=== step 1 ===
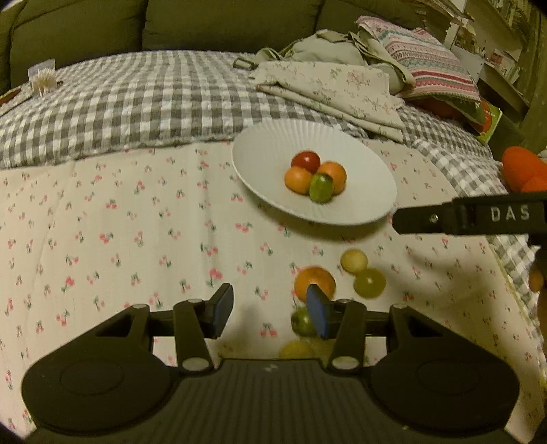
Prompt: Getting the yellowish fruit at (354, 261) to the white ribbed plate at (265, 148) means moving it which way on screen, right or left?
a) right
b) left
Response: b

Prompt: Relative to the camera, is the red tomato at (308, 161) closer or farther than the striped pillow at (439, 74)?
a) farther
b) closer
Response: b

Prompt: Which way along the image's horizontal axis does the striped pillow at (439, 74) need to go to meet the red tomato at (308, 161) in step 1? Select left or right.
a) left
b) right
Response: a

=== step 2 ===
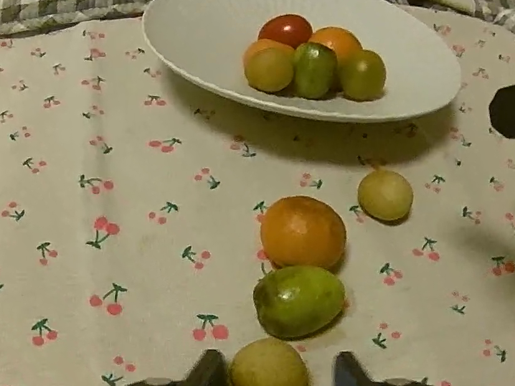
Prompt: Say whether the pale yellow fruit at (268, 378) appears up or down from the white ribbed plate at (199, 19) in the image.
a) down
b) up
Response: a

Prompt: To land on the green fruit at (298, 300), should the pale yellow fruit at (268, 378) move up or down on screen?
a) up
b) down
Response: a

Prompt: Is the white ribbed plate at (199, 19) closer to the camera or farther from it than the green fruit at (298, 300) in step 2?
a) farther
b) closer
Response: a

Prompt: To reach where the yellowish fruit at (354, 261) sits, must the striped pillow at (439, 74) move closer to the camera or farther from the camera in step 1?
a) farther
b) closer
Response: b

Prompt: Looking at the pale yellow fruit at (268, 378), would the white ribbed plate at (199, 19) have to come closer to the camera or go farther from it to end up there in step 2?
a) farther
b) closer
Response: b

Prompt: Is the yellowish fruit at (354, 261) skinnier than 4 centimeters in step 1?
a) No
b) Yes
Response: b

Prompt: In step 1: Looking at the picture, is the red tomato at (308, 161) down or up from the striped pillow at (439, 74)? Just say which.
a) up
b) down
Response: b

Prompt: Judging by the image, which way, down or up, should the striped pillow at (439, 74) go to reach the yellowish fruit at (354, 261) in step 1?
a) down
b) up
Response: a

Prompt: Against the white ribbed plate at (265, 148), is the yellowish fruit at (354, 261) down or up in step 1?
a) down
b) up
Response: a

